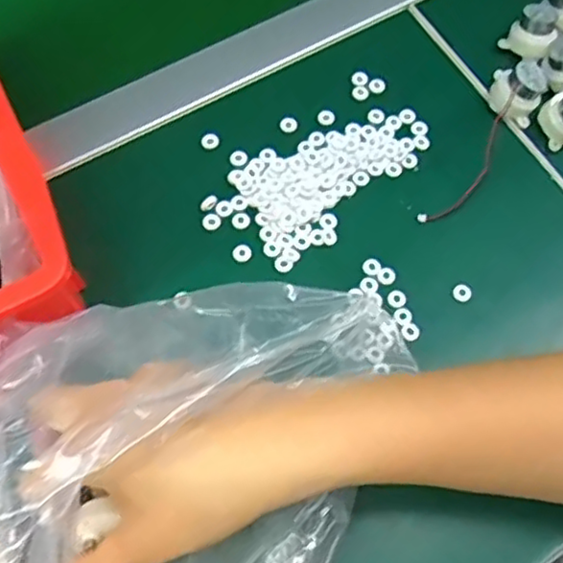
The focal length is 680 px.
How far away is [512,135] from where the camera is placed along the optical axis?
45.1 cm

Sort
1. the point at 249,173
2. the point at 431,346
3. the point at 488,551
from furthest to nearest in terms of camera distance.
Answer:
the point at 249,173 > the point at 431,346 > the point at 488,551

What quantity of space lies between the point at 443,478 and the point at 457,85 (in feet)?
0.969

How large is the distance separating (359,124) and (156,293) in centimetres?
17.5

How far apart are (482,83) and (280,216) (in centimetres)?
17.8

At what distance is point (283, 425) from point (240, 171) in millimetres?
211

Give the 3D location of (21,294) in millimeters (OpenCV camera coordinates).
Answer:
(-124, 6, 333)

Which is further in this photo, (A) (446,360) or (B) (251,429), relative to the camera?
(A) (446,360)

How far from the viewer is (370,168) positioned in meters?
0.438

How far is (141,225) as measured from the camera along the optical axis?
1.397ft

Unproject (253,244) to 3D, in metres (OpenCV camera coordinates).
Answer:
(-0.017, -0.023, 0.420)

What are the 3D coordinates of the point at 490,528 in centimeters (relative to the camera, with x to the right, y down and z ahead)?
(11.5, 13.6, 36.3)

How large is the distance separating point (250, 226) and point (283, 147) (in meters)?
0.064

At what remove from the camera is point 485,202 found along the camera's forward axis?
433mm

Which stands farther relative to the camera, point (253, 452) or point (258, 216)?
point (258, 216)

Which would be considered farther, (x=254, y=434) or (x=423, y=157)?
(x=423, y=157)

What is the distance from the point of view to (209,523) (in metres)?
0.274

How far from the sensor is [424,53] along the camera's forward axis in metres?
0.483

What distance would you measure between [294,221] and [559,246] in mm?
169

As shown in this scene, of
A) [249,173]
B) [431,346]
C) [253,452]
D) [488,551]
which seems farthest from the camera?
[249,173]

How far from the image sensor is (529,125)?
1.465 ft

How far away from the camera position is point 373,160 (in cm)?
43.9

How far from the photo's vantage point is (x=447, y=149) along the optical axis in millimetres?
448
